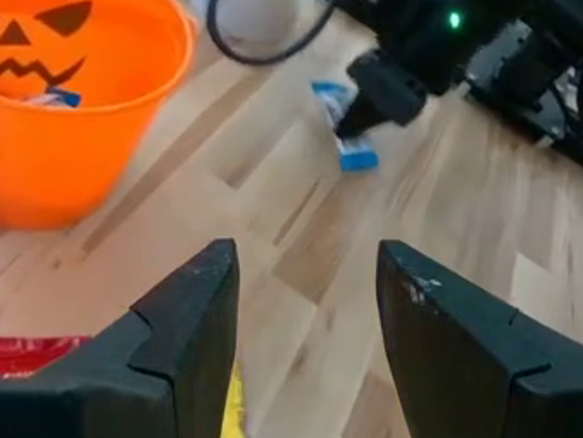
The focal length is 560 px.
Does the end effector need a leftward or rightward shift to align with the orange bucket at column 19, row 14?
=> left
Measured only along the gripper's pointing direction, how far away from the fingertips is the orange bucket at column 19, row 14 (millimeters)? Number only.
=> 260
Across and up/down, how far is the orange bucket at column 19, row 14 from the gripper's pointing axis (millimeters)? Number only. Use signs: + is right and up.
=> -161, 30
